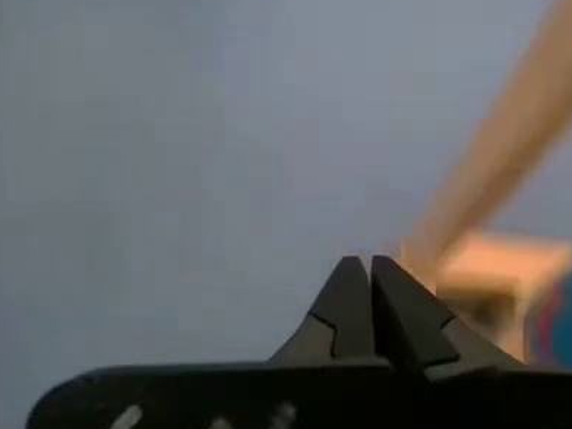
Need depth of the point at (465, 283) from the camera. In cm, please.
19.1
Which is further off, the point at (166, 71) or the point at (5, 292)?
point at (166, 71)
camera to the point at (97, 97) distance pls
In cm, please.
26.8
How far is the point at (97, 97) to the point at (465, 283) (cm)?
21.5
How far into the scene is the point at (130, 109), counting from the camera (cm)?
26.4
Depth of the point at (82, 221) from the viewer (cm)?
23.5
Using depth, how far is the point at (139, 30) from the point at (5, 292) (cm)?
16.6
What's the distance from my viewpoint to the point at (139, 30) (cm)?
29.0
